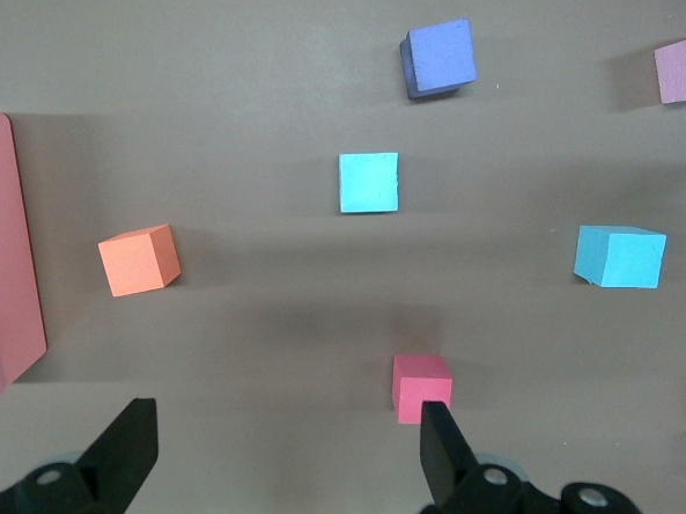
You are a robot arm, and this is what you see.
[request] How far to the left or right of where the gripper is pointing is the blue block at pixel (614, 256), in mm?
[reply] 322 mm to the right
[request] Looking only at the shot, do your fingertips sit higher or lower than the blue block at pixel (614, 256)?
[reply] lower
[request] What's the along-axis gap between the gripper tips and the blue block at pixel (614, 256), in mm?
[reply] about 308 mm
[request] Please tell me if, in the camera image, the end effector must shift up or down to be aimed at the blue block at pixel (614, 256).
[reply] up
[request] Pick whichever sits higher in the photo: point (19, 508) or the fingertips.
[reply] the fingertips
